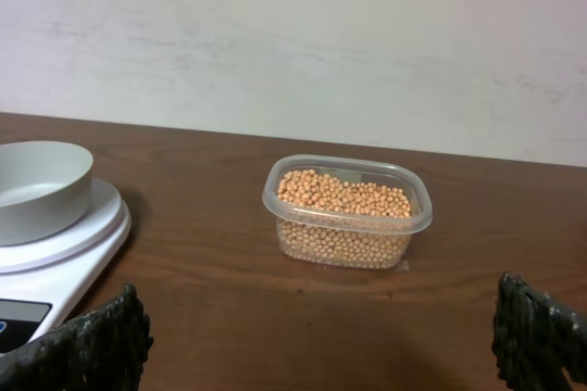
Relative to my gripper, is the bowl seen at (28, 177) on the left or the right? It's left for the bowl seen at (28, 177).
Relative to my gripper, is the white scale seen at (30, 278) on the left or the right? It's left for the white scale seen at (30, 278).
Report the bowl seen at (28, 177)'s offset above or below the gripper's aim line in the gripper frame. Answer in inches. The TCP, moving up or down in the end effector's frame to center on the bowl seen at (28, 177), needs to go 2.2 in down.
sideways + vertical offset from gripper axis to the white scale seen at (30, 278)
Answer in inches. Move the gripper 8.8 in left and 4.1 in down.
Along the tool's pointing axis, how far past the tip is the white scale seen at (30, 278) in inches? Approximately 5.9 in.
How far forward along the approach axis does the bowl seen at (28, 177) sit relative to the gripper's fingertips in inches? Something like 9.6 in.
